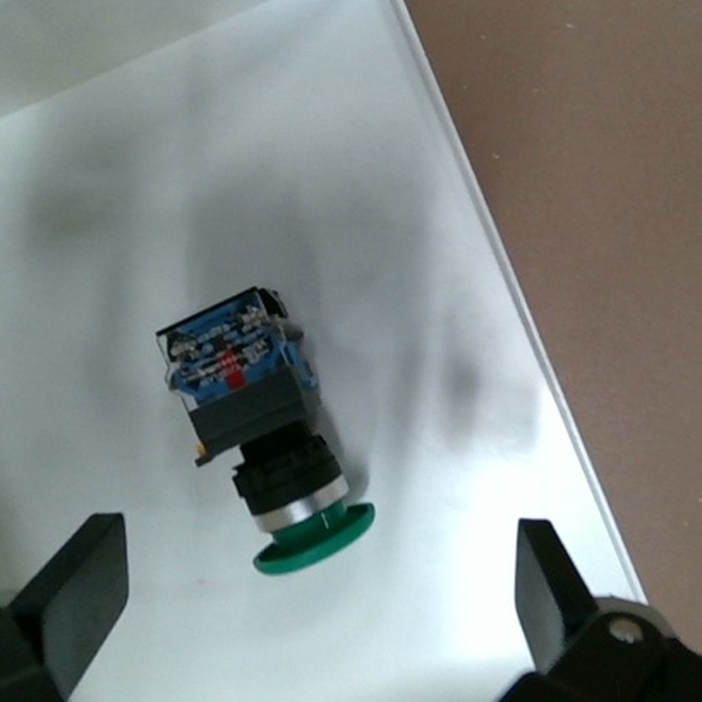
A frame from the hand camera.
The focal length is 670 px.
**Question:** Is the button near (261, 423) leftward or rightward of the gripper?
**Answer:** Left.

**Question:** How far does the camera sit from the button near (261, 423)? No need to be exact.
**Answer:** 19 cm.

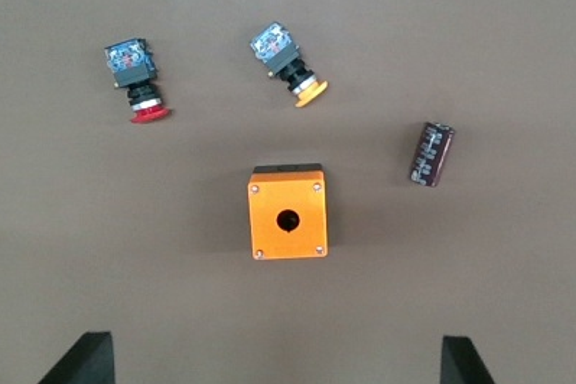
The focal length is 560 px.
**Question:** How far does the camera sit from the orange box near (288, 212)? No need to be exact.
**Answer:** 54 cm.

